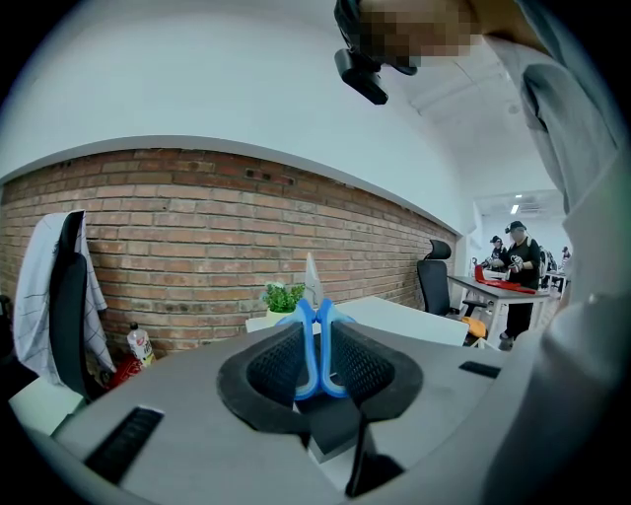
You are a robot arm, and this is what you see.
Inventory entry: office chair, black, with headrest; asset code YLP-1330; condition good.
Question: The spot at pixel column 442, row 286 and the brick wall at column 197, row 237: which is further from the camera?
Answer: the spot at pixel column 442, row 286

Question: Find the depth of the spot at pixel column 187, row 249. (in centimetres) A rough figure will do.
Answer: approx. 49 centimetres

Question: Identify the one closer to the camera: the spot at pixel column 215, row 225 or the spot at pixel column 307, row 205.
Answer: the spot at pixel column 215, row 225

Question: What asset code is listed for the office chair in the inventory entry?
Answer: The asset code listed for the office chair is YLP-1330.

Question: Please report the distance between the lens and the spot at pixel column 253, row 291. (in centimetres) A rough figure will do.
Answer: approx. 62 centimetres

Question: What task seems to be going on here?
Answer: Someone seems to be using a hand-held gripper at a desk in an office, though it isn't clear what they are about to pick up.

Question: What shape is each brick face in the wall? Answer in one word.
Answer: Rectangular

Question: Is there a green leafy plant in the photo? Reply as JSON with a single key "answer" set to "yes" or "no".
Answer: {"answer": "yes"}

